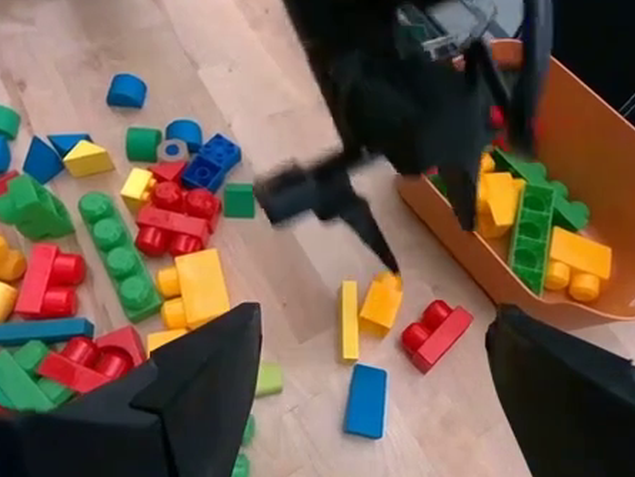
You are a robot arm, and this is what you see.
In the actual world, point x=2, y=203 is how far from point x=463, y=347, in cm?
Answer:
42.8 cm
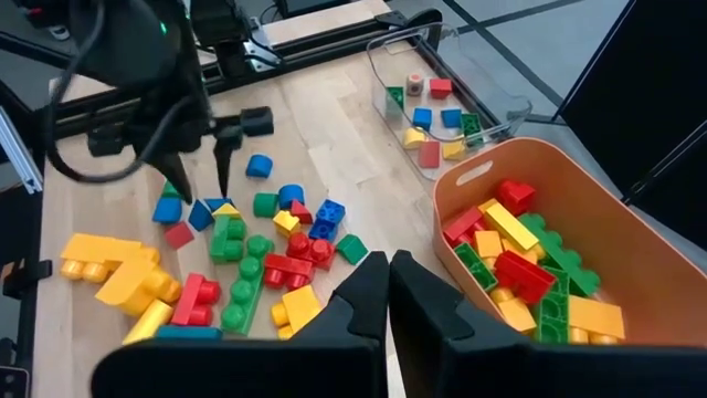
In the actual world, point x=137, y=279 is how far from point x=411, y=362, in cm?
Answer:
43.9 cm
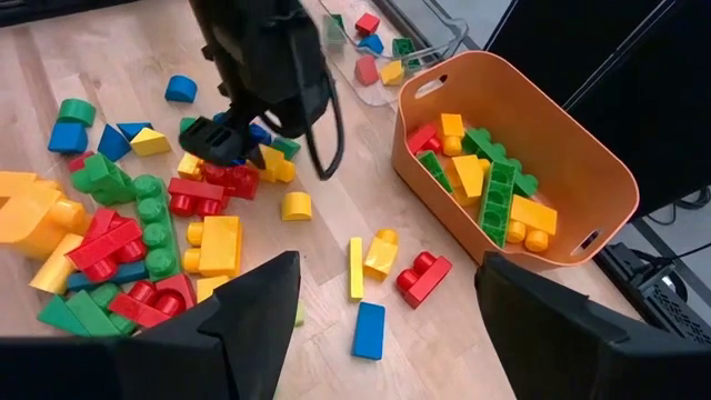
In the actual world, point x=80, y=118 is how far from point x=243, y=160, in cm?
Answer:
21.6 cm
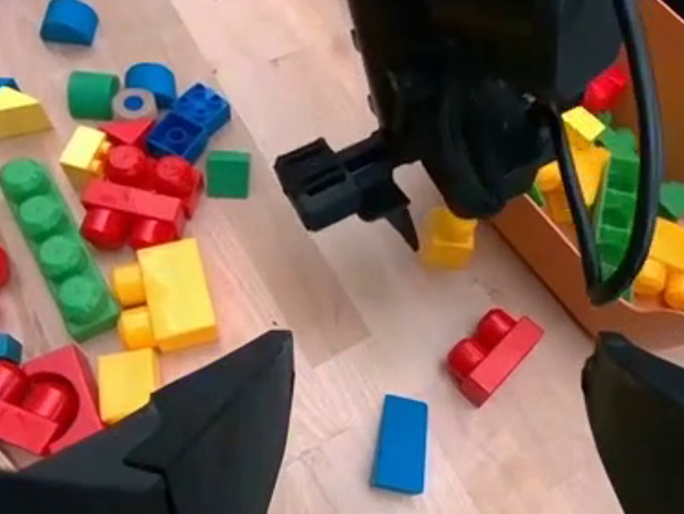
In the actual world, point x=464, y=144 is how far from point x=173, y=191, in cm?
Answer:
22.4 cm
